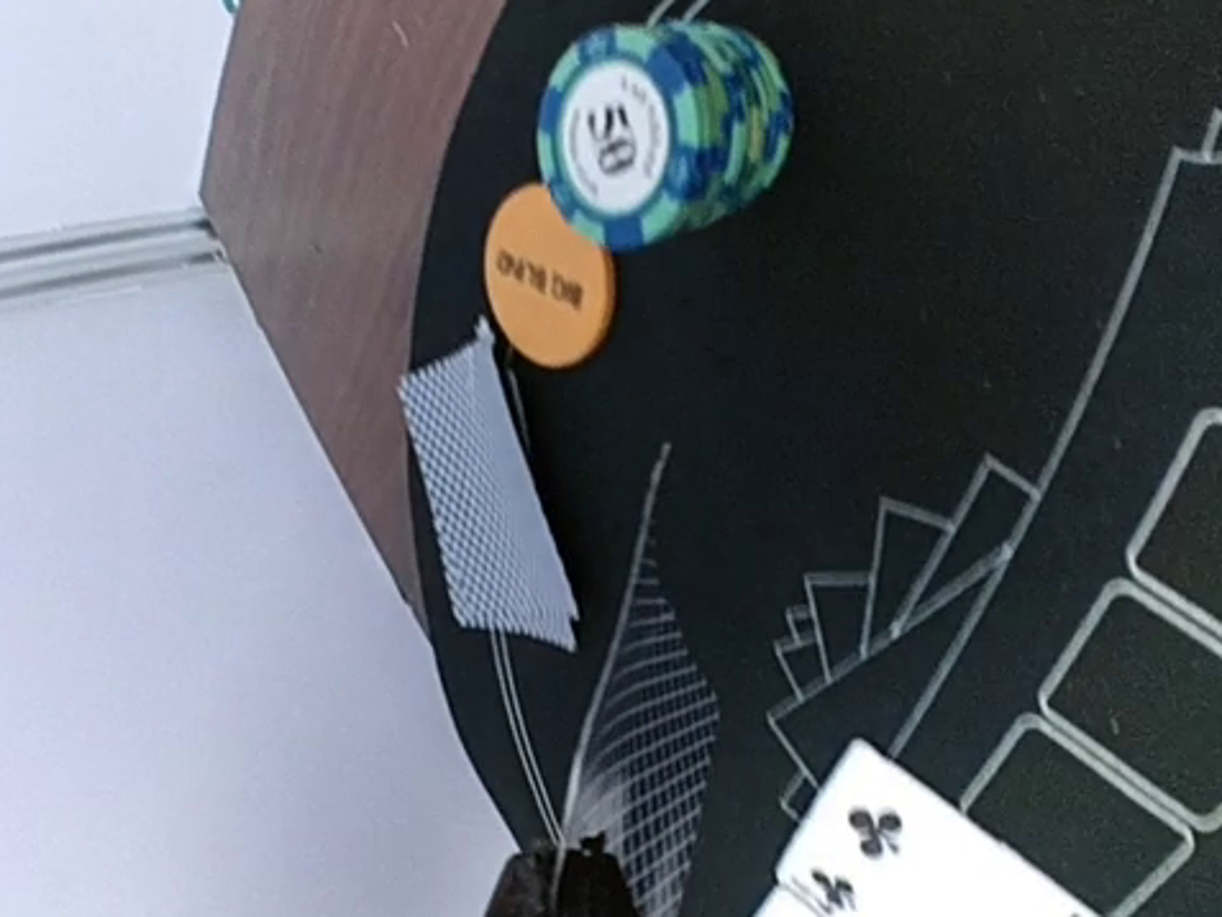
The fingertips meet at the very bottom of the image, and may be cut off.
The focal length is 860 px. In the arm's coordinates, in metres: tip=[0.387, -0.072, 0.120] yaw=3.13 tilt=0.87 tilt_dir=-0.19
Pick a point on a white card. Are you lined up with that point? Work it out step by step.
White card: pixel (908, 879)
Going straight down, the gripper lands at: (963, 604)
Gap right in the image ≈ 0.002 m
Gap up in the image ≈ -0.076 m
Image right, in the arm's axes = (cos(yaw), sin(yaw)) = (cos(3.13), sin(3.13)) = (-1.000, 0.012)
Image up, in the arm's axes = (-sin(yaw), cos(yaw)) = (-0.012, -1.000)
Move = gap right · image right + gap up · image up = 0.002 · (-1.000, 0.012) + (-0.076) · (-0.012, -1.000) = (-0.001, 0.076) m
New position = tip + move = (0.387, -0.072) + (-0.001, 0.076) = (0.386, 0.004) m
Distance to move = √((-0.001)² + 0.076²) = 0.076 m
Lined up (within 0.02 m)? 0.076 ≥ 0.02, so no
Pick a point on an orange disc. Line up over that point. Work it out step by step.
Orange disc: pixel (549, 280)
Going straight down, the gripper lands at: (963, 604)
Gap right in the image ≈ -0.119 m
Gap up in the image ≈ 0.054 m
Image right, in the arm's axes = (cos(yaw), sin(yaw)) = (cos(3.13), sin(3.13)) = (-1.000, 0.012)
Image up, in the arm's axes = (-sin(yaw), cos(yaw)) = (-0.012, -1.000)
Move = gap right · image right + gap up · image up = -0.119 · (-1.000, 0.012) + 0.054 · (-0.012, -1.000) = (0.118, -0.055) m
New position = tip + move = (0.387, -0.072) + (0.118, -0.055) = (0.505, -0.127) m
Distance to move = √(0.118² + (-0.055)²) = 0.130 m
Lined up already (within 0.02 m)? 0.130 ≥ 0.02, so no
